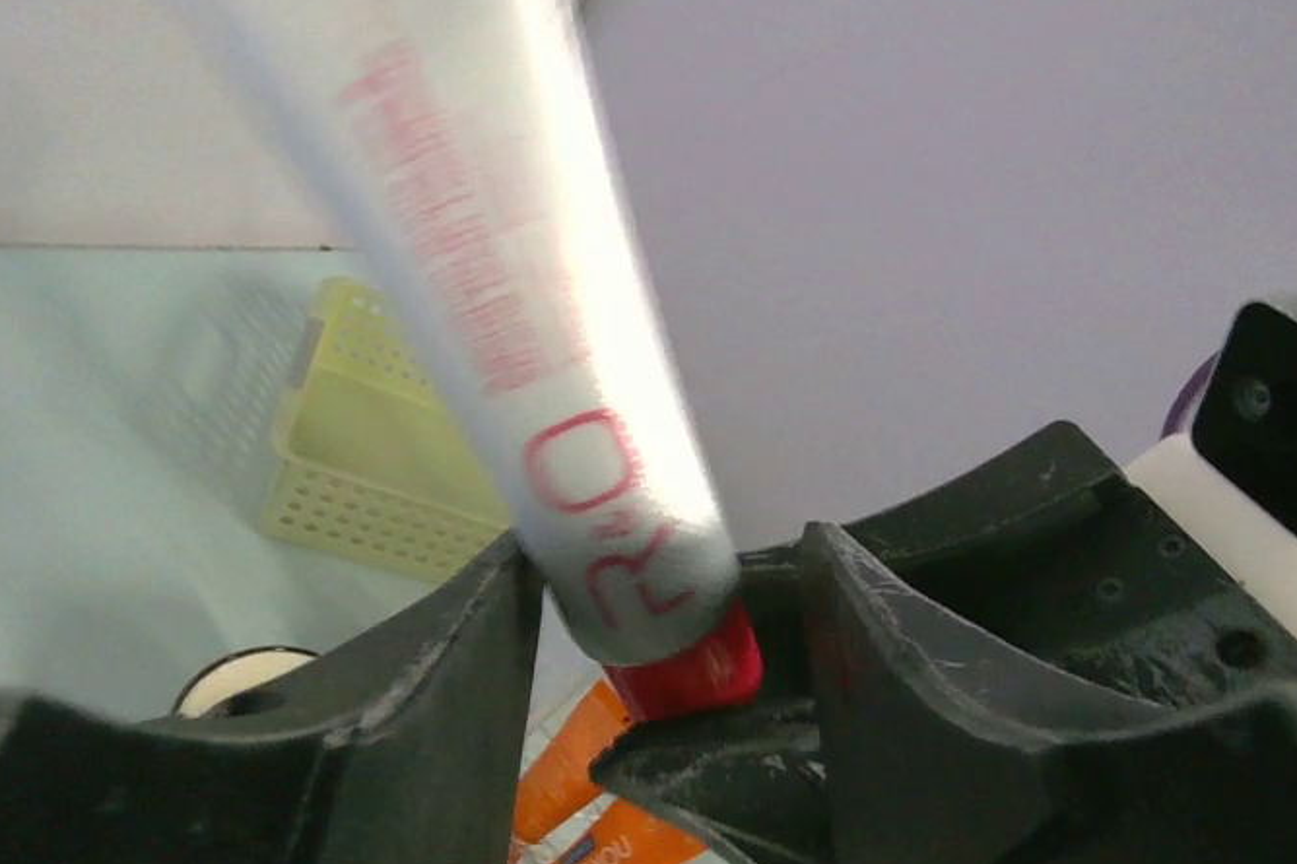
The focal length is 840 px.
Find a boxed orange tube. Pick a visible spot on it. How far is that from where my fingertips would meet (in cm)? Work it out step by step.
Where the fingertips would meet: pixel (676, 549), depth ≈ 14.9 cm
Boxed orange tube: pixel (556, 789), depth ≈ 41.0 cm
Forward = object depth - fingertip depth = 41.0 - 14.9 = 26.1 cm
Right of the fingertips ≈ -6.2 cm
Down from the fingertips ≈ 15.2 cm
Total distance = √(forward² + right² + down²) = √(26.1² + (-6.2)² + 15.2²) = 30.8 cm
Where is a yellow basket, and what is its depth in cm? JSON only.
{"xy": [385, 498], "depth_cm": 52.1}
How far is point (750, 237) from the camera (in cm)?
75.9
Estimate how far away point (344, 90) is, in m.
0.101
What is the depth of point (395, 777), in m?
0.067
